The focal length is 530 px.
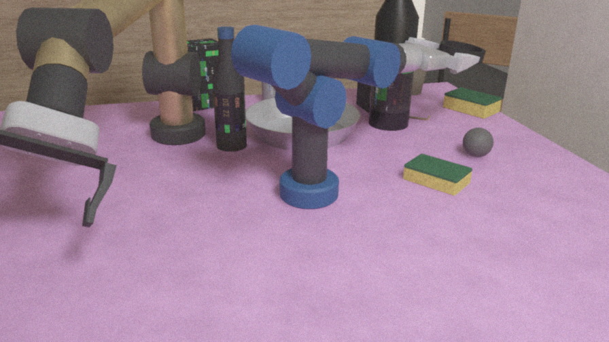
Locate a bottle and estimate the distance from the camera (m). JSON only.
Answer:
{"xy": [228, 97], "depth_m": 0.981}

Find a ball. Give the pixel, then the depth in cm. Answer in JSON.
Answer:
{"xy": [478, 142], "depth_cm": 98.2}

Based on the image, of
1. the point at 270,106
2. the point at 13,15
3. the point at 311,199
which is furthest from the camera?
the point at 13,15

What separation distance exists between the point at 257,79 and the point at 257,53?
0.139 feet

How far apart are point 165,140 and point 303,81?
422 millimetres

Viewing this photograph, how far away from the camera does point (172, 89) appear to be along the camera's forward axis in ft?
3.350

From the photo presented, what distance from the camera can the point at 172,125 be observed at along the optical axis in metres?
1.055

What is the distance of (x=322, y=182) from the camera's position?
836mm

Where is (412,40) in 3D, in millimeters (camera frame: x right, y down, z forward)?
(213, -257, 1039)

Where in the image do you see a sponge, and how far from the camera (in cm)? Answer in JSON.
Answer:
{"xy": [438, 174], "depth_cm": 88.0}

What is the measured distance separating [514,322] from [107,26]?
2.125 ft

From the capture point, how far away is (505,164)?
38.89 inches

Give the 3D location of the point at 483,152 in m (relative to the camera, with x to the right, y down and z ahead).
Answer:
(0.334, -0.035, 0.989)

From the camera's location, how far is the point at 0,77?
1505mm

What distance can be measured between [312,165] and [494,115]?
2.014 ft

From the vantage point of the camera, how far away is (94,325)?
23.18 inches

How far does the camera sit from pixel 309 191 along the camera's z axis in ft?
2.664

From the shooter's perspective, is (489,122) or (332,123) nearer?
(332,123)

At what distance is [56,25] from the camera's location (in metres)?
0.678

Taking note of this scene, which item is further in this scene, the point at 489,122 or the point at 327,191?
the point at 489,122
